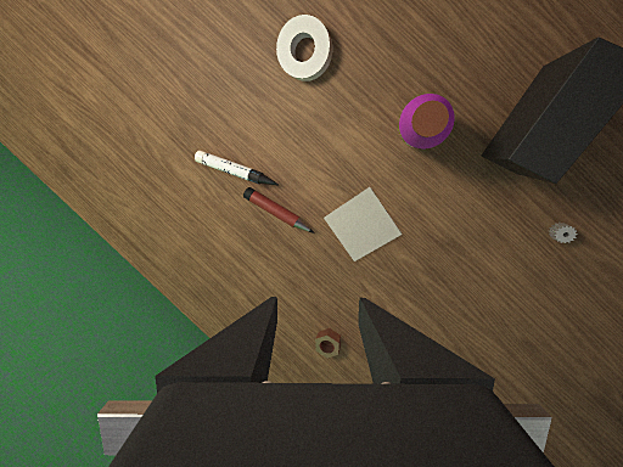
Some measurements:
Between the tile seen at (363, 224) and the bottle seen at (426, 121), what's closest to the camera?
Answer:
the bottle
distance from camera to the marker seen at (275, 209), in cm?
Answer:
43.6 centimeters
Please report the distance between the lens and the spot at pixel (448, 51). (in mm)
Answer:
341 millimeters
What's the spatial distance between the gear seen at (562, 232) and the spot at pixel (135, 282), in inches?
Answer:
32.1 inches
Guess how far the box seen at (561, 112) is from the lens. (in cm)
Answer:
25.3 centimeters
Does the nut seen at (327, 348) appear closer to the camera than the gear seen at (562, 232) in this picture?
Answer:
no
